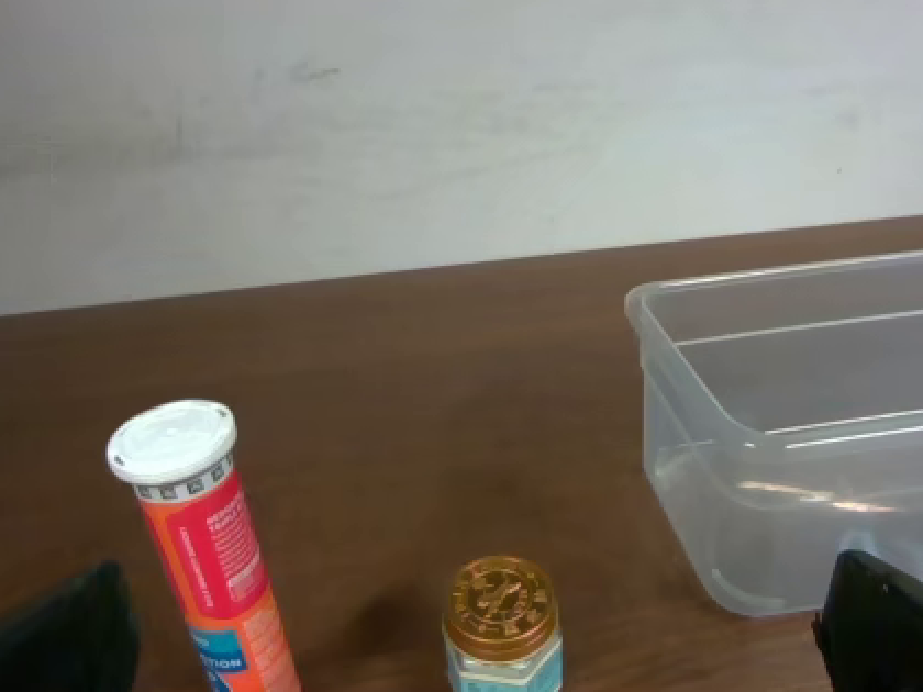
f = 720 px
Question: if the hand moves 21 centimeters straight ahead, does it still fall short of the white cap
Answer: Nope

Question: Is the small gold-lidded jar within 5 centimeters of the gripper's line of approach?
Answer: Nope

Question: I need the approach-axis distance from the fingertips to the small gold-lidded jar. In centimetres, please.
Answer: 10.7 centimeters

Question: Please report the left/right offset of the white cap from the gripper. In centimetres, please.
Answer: Left 8.6 centimeters

